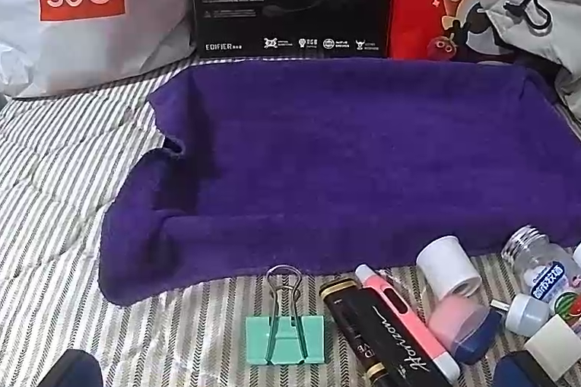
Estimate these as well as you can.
How wide is the white cap at <448, 267>, so I know how far to open the claw?
2.8 cm
The pink pen at <406, 320> or the purple towel at <368, 164>, farther from camera?
the purple towel
How far is the purple towel at <368, 164> from the pink pen at <406, 320>?
14.7 cm
Camera-to-white cap at <448, 267> range?
25.9 cm
